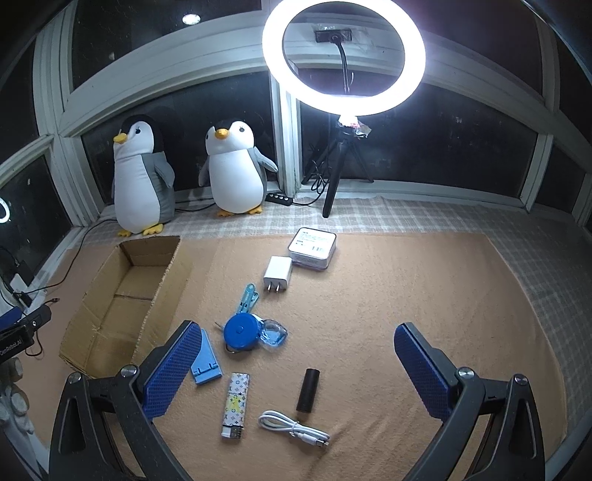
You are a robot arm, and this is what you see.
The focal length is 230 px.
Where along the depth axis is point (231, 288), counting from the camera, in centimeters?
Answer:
Point (231, 288) sits about 34.5 cm away.
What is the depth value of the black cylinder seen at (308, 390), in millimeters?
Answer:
About 218 mm from the camera.
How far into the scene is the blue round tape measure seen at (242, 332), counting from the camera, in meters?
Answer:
The blue round tape measure seen at (242, 332) sits about 0.265 m away.
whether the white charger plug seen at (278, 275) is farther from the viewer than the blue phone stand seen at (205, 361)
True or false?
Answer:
True
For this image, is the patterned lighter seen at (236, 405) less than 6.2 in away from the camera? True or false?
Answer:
False
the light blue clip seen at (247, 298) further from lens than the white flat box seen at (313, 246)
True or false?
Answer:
False
